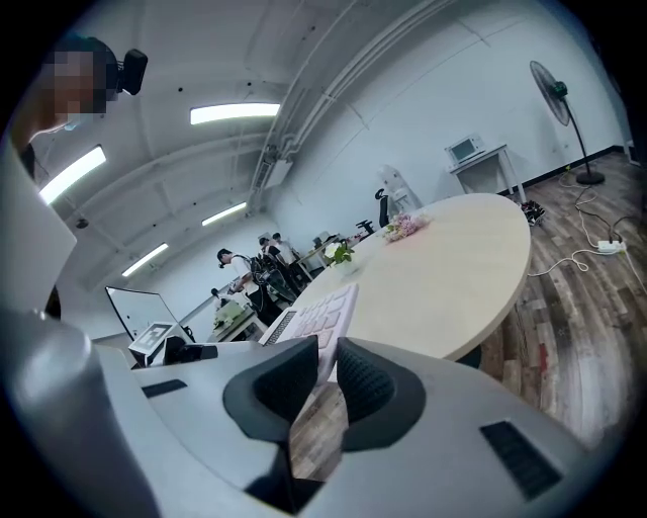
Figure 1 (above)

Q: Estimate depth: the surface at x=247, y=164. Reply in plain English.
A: The camera depth at the surface at x=247, y=164 is 11.1 feet.
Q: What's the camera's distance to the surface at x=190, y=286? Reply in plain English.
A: The image puts the surface at x=190, y=286 at a depth of 12.0 feet.
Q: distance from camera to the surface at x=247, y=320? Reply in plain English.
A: The distance from the camera to the surface at x=247, y=320 is 4.8 feet.
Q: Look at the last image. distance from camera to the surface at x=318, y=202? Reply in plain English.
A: Relative to the camera, the surface at x=318, y=202 sits at a depth of 13.3 feet.
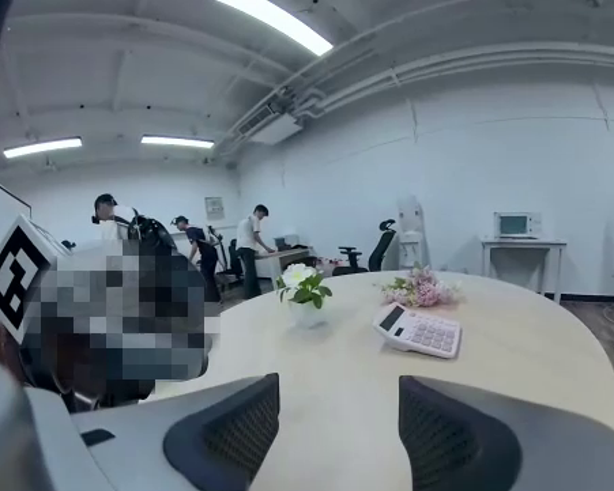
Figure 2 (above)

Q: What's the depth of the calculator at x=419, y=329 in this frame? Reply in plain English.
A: The calculator at x=419, y=329 has a depth from the camera of 1.1 feet.
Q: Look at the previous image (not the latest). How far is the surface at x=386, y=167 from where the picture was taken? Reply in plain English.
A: The camera depth at the surface at x=386, y=167 is 8.0 feet.
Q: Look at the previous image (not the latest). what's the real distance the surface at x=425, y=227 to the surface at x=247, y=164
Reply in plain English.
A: The real-world distance between the surface at x=425, y=227 and the surface at x=247, y=164 is approximately 14.6 feet.
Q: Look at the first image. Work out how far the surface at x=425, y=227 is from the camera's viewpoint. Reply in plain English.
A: The camera sees the surface at x=425, y=227 at a depth of 1.9 feet.
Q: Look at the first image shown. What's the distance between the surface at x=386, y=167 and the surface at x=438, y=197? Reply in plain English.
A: The Euclidean distance from the surface at x=386, y=167 to the surface at x=438, y=197 measures 3.5 feet.
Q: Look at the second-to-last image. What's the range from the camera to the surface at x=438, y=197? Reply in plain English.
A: Relative to the camera, the surface at x=438, y=197 sits at a depth of 7.4 feet.
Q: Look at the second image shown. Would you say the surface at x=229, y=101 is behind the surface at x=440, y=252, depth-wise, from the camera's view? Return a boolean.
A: true
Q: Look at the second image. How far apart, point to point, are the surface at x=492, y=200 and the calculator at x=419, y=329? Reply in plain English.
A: The actual distance between the surface at x=492, y=200 and the calculator at x=419, y=329 is close to 9.1 feet.
